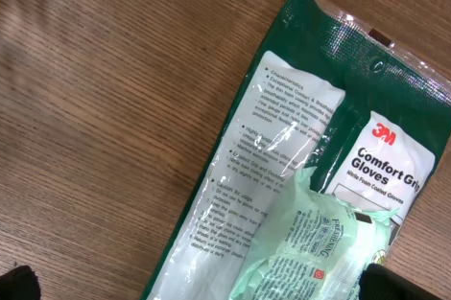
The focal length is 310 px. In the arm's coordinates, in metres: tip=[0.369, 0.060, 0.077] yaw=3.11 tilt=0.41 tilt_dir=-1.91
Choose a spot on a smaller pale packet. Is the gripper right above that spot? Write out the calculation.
Smaller pale packet: at (319, 240)
Where the gripper would land: (180, 221)
Gap right in the picture ≈ 0.064 m
Gap up in the picture ≈ -0.001 m
Picture right, in the arm's axes = (cos(yaw), sin(yaw)) = (cos(3.11), sin(3.11)) = (-1.000, 0.032)
Picture up, in the arm's axes = (-sin(yaw), cos(yaw)) = (-0.032, -1.000)
Move = gap right × picture right + gap up × picture up = 0.064 × (-1.000, 0.032) + (-0.001) × (-0.032, -1.000) = (-0.064, 0.003) m
New position = tip + move = (0.369, 0.060) + (-0.064, 0.003) = (0.305, 0.063) m
Distance to move = √((-0.064)² + 0.003²) = 0.064 m
Lined up (within 0.02 m)? 0.064 ≥ 0.02, so no
